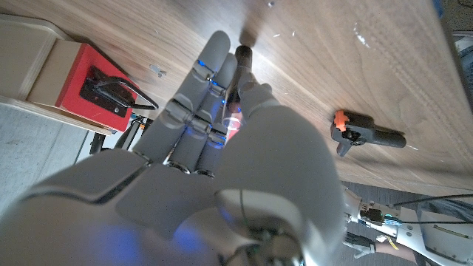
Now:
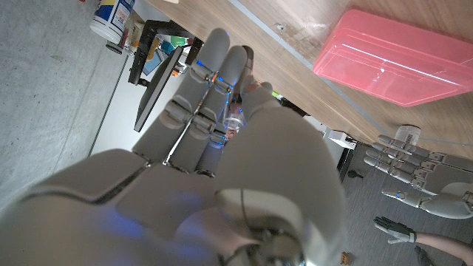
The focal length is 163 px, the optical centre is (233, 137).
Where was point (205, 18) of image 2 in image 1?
[149, 111]
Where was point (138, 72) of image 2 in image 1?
[99, 145]
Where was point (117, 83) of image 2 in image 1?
[82, 144]
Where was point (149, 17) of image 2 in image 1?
hidden
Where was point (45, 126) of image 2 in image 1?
out of view
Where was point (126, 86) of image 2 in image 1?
hidden
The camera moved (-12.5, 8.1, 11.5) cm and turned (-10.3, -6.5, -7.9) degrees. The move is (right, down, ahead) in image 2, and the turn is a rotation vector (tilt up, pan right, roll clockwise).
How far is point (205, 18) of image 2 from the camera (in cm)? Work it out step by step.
In image 1: (149, 111)
Lens distortion: small, but non-square pixels can throw off triangulation
Depth by eye ~ 44.0 cm
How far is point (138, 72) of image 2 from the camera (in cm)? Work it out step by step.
In image 1: (99, 145)
Lens distortion: small, but non-square pixels can throw off triangulation
Depth by eye ~ 80.0 cm
